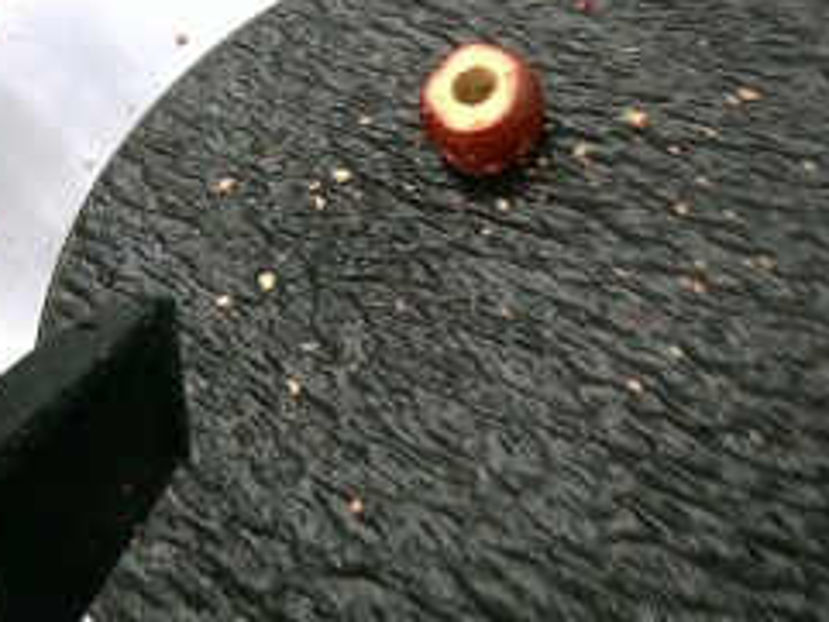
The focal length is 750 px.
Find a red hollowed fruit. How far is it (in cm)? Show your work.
Location: (483, 115)
Edges: (441, 151), (527, 66)
Span in the image = sqrt((527 - 441)^2 + (151 - 66)^2) = 121 px
True span ≈ 2.8 cm
Depth = focal length * true span / span in the image = 750 * 2.8 / 121 = 17.4 cm
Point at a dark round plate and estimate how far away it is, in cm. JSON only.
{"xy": [528, 479], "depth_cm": 14.6}
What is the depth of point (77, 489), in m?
0.07
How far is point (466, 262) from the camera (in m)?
0.18
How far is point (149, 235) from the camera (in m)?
0.20
